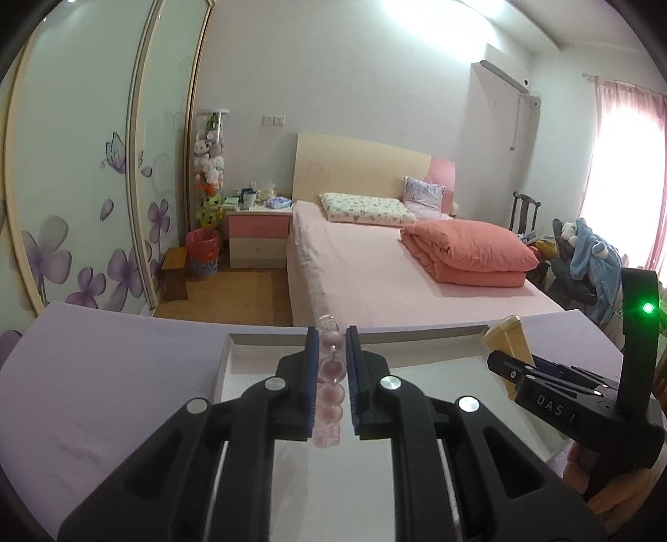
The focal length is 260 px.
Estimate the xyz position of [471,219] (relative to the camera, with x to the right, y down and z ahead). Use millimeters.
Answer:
(1509, -565, 2452)

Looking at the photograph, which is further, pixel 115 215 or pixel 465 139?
pixel 465 139

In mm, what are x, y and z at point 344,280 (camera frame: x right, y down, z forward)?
(50, 35, 1041)

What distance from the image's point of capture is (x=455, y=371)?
264 millimetres

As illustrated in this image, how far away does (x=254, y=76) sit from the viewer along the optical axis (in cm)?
147.7

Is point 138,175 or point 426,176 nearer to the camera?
point 138,175

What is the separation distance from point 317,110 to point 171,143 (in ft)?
3.672

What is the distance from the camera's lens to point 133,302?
1051 millimetres

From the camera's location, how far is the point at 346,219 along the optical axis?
1665 mm

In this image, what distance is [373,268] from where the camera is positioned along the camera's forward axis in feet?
3.848

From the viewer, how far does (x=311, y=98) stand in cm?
165.9

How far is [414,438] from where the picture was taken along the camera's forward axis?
0.051 metres

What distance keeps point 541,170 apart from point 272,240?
292.9cm

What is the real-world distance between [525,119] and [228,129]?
3.202 metres

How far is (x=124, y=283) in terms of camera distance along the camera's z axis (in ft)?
3.168

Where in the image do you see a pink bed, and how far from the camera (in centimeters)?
[374, 267], 118.5 centimeters

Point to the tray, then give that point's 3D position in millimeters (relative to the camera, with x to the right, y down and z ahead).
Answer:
(227, 359), at (-99, 82, 217)

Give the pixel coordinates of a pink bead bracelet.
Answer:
[331,386]

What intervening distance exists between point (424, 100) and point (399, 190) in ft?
2.951

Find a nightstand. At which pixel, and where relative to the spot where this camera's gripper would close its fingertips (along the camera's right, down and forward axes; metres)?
[259,234], offset (-0.518, -0.302, 1.614)

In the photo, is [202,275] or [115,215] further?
[202,275]

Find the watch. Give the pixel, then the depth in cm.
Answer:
(506,342), 17.9 cm
